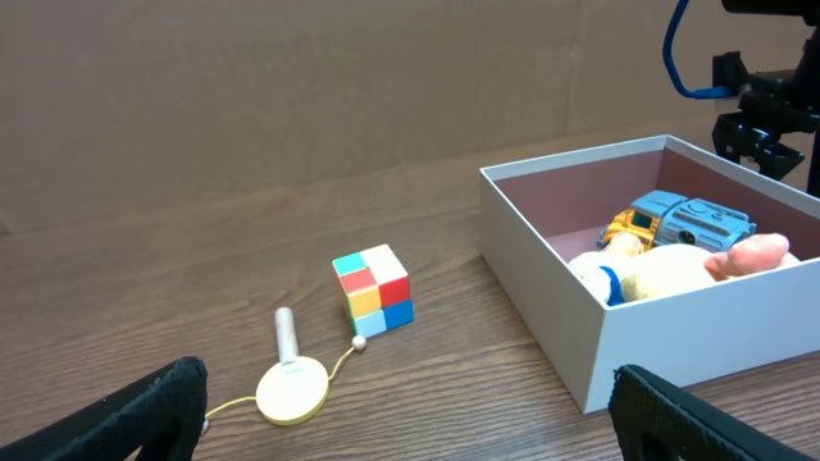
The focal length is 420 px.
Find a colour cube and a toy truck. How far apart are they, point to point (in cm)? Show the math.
Colour cube: at (372, 274), depth ~ 32.4 cm
Toy truck: at (668, 218), depth ~ 32.3 cm
Gap across the image ~ 23.5 cm
Depth gap = 32.4 - 32.3 = 0.1 cm
Straight-line distance = sqrt(gap across the image**2 + depth gap**2) = sqrt(23.5**2 + 0.1**2) = 23.5 cm
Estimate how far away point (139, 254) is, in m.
0.48
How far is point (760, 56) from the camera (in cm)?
65.0
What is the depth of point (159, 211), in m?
0.57
